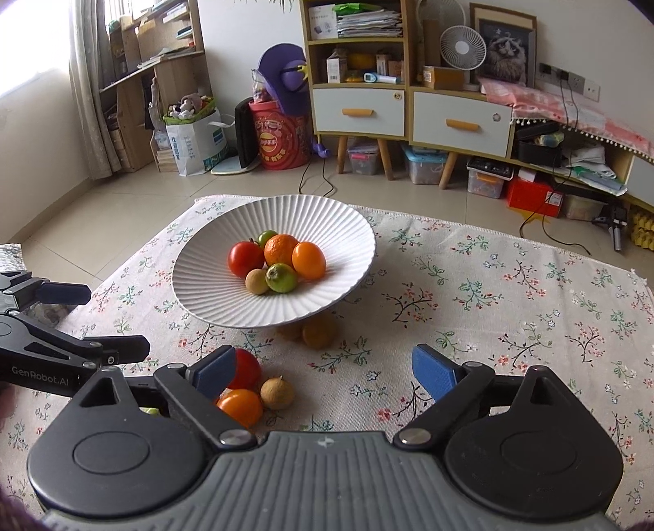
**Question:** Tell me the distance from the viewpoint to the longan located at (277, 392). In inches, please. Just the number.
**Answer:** 8.0

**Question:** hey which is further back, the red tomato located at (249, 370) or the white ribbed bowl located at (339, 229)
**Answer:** white ribbed bowl

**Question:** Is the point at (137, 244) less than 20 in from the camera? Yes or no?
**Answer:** No.

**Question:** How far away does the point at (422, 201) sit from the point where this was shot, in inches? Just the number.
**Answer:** 41.4

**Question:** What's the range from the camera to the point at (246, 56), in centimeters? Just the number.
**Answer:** 122.9

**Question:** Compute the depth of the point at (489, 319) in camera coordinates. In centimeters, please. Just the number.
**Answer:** 25.7

